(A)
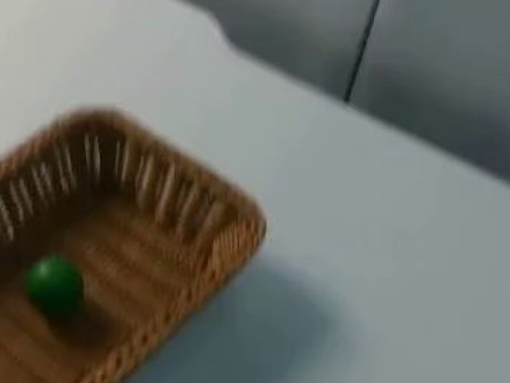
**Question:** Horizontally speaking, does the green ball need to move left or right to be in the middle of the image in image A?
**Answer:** right

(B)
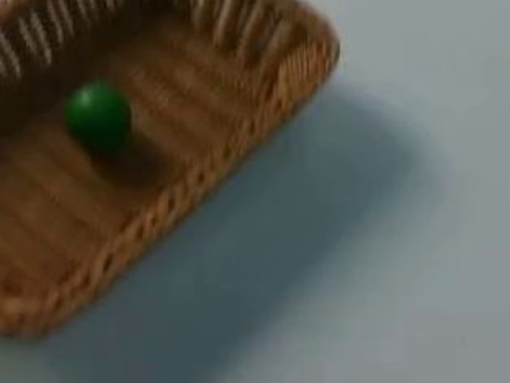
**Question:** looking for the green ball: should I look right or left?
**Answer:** left

